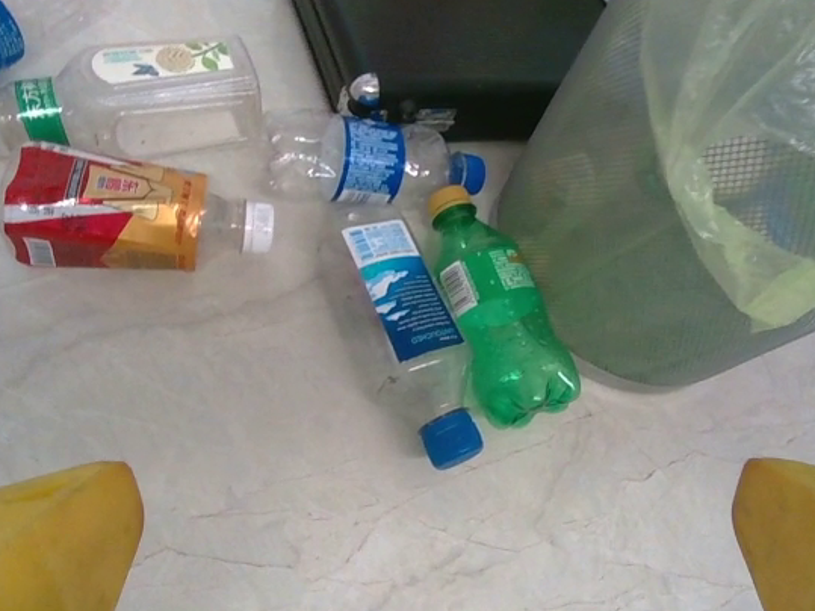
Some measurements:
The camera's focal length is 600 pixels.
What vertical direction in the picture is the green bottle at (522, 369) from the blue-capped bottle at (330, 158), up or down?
down
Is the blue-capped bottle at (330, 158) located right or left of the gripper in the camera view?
left
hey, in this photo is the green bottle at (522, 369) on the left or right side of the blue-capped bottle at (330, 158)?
right
